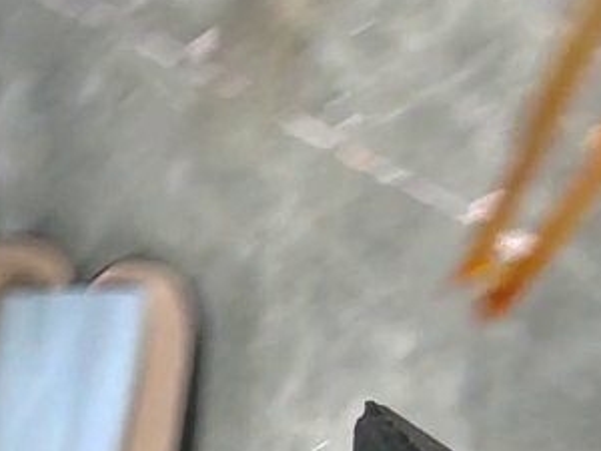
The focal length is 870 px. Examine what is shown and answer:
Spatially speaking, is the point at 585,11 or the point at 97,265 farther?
the point at 585,11

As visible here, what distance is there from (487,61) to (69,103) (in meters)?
0.157

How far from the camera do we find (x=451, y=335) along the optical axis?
13.34 inches

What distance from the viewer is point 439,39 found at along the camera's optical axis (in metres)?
0.341

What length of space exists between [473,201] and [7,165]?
6.91 inches

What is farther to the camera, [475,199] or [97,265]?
[475,199]

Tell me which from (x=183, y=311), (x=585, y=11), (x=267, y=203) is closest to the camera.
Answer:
(x=183, y=311)

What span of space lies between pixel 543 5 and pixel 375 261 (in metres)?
0.114

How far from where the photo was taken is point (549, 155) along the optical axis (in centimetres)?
34.7

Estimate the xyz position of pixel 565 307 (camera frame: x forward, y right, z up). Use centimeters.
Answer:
(34.7, 10.0, -3.3)

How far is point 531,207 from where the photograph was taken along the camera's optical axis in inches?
13.60

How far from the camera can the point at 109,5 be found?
0.320m

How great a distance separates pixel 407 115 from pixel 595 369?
0.123m

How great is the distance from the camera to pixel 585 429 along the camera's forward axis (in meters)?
0.347

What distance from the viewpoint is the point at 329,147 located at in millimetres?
333

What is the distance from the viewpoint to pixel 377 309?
33.4 centimetres

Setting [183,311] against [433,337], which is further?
[433,337]

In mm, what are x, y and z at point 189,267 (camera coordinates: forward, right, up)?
(322, -42, -16)

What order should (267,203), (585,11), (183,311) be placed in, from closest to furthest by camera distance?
(183,311) < (267,203) < (585,11)

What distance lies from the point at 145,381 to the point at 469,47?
0.173 meters

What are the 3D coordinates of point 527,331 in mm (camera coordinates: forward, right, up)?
(344, 86, -42)

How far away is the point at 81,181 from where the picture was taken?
316mm

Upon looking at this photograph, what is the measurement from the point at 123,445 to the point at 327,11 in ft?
0.577
